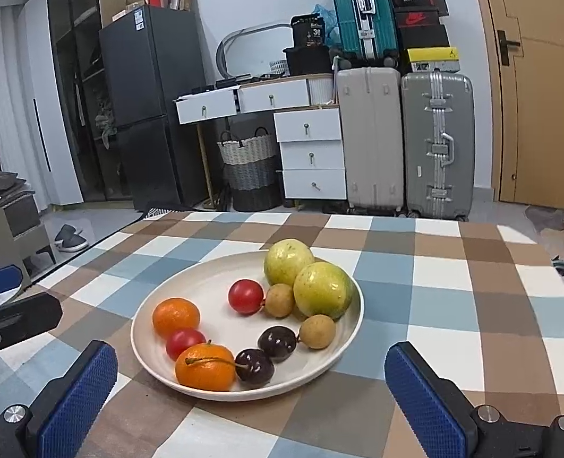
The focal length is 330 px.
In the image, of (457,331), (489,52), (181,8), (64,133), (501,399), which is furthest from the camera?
(64,133)

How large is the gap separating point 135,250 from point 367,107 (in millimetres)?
1493

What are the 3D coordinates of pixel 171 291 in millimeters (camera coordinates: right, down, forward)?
(-122, 68, 342)

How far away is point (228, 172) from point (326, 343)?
199.4 centimetres

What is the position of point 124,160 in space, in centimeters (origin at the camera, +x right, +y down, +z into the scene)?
(-124.9, -57.3, 236.4)

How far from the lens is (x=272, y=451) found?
177mm

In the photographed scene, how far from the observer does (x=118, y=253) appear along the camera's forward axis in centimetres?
51.6

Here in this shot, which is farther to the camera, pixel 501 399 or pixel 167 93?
pixel 167 93

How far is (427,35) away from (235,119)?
138.4 centimetres

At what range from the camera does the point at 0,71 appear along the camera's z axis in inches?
92.46

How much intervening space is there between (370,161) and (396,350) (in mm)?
1766

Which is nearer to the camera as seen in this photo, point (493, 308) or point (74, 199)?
point (493, 308)

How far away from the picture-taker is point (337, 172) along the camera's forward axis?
6.150ft

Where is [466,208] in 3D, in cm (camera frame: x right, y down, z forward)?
(98.9, -12.6, 154.9)

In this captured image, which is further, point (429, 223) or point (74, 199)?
point (74, 199)

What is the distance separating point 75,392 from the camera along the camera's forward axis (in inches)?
2.66

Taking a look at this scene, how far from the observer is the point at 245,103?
1.878m

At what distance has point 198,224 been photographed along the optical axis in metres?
0.594

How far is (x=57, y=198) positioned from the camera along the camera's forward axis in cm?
311.6

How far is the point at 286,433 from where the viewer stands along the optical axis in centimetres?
19.0

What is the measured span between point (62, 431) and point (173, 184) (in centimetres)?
233.1

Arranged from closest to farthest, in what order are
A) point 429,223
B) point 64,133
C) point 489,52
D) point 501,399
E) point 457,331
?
1. point 501,399
2. point 457,331
3. point 429,223
4. point 489,52
5. point 64,133

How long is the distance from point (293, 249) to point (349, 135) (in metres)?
1.558
